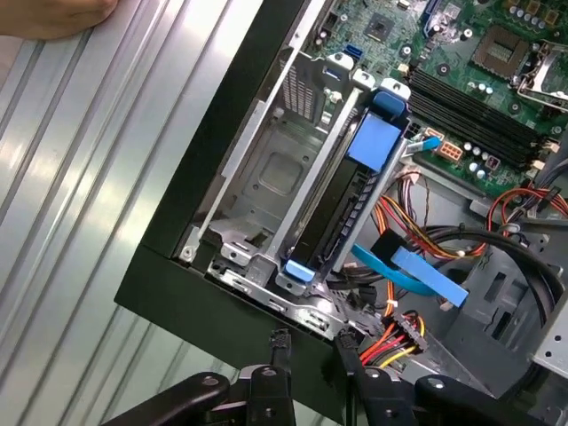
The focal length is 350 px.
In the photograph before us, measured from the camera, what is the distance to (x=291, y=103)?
0.304m

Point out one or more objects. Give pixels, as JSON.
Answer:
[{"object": "flat blue cable", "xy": [413, 271]}]

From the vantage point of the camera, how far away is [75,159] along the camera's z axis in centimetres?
36.0

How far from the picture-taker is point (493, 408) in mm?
94

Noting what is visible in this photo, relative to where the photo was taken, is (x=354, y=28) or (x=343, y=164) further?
(x=354, y=28)

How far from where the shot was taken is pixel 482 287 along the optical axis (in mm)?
291

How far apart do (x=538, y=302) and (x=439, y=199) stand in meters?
0.136

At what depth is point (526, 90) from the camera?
1.043 feet

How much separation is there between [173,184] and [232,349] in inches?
3.63

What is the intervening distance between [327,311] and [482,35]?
0.304 meters

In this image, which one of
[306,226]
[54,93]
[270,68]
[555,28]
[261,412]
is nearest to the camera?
[261,412]

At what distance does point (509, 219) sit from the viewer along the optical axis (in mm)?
313

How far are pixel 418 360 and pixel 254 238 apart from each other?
0.447 feet

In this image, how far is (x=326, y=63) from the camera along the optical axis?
0.195m

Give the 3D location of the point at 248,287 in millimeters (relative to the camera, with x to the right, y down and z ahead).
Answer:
(-19, 38, 189)

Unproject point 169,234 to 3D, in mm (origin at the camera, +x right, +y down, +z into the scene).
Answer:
(-60, 9, 184)

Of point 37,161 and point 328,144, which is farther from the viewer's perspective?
point 37,161

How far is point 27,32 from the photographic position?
335mm
